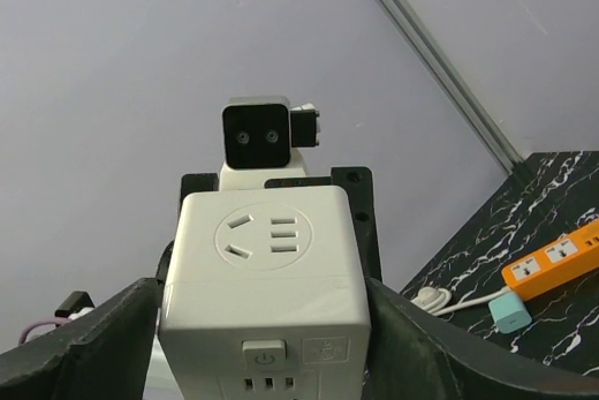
Operator: How much space is there between your fingertips and the white power strip?
A: 12.3 centimeters B: 6.1 centimeters C: 3.0 centimeters
Robot: C
